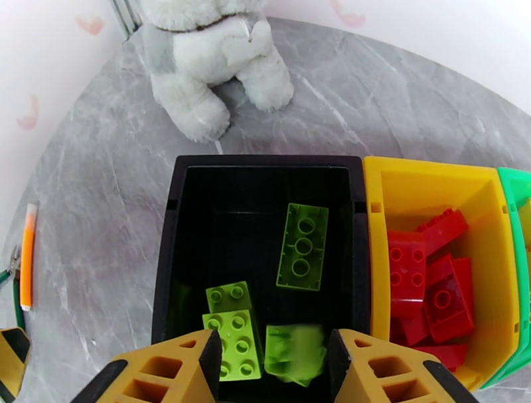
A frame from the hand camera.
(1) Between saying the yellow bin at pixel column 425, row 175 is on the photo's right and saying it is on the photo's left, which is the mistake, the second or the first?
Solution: The second
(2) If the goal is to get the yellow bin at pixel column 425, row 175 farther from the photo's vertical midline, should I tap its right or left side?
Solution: Left
